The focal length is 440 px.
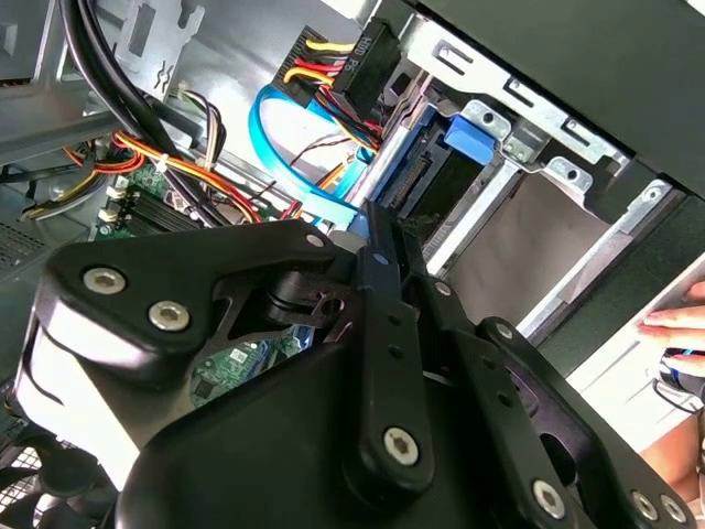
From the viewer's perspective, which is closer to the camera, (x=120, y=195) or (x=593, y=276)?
(x=593, y=276)

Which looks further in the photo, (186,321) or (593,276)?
(593,276)

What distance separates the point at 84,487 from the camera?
1.027 ft

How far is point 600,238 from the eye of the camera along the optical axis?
15.0 centimetres

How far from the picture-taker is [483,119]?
0.144 m

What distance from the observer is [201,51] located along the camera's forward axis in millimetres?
290

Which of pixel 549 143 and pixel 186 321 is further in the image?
pixel 549 143

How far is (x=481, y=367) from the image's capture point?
3.52 inches

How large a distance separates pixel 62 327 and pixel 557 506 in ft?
0.259

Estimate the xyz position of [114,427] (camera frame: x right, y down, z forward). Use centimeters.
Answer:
(-3.5, 2.4, 6.4)

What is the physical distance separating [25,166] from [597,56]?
1.161 ft

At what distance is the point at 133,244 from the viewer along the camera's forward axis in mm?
81

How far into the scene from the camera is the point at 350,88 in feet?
0.385

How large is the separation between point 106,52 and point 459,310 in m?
0.177

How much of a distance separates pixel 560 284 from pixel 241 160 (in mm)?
243

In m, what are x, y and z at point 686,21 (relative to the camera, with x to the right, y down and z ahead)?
(0.089, -0.064, 0.115)

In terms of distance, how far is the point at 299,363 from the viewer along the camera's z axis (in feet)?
0.263

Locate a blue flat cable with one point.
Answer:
(299, 182)

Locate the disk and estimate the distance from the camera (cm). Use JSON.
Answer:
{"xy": [410, 182], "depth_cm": 16.3}
